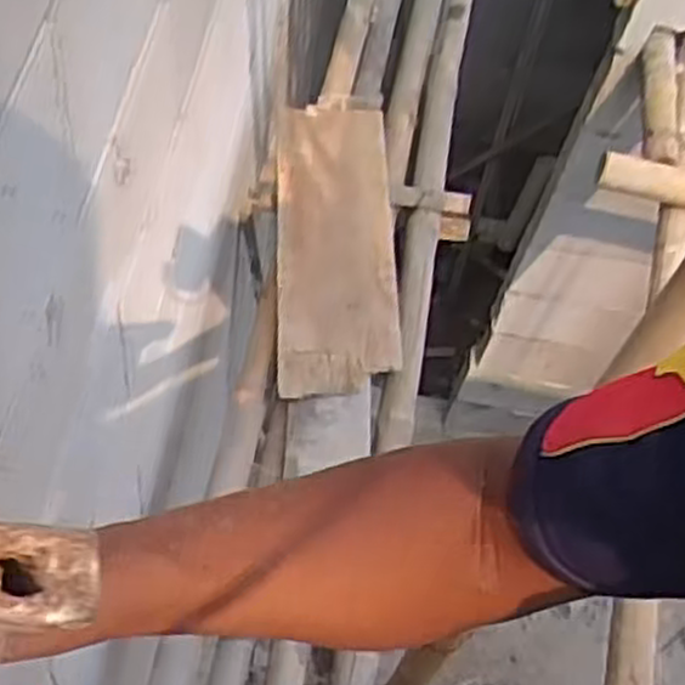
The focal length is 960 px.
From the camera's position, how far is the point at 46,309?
73.1 cm

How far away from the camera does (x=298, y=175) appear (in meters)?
1.857

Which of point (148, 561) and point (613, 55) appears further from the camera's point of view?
point (613, 55)

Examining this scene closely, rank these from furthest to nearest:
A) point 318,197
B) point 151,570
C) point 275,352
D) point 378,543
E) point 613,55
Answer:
point 613,55, point 318,197, point 275,352, point 378,543, point 151,570

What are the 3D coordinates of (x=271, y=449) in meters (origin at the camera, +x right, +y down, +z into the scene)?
(-0.111, 0.168, 1.481)

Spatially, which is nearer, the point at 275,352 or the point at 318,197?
the point at 275,352

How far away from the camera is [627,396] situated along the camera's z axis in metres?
0.378

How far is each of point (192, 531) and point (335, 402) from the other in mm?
1151

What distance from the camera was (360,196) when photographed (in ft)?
6.016

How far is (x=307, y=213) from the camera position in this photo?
1753 millimetres

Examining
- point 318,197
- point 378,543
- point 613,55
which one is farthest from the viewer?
point 613,55

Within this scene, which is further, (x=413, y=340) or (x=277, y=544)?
(x=413, y=340)

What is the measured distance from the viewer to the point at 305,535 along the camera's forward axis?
15.67 inches

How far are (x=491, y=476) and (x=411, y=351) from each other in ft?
3.767

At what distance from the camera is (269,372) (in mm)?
1561

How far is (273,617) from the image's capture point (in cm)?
39.7

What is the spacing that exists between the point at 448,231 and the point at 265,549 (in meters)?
1.506

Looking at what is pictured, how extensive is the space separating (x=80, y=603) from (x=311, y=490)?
233mm

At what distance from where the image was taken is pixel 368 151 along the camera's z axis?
189.7 centimetres

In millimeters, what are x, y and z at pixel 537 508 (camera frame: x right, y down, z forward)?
(77, 67, 389)

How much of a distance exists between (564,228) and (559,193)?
108 mm

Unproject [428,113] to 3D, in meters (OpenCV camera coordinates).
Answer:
(0.157, -0.435, 1.957)

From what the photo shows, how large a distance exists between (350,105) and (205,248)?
39.7cm
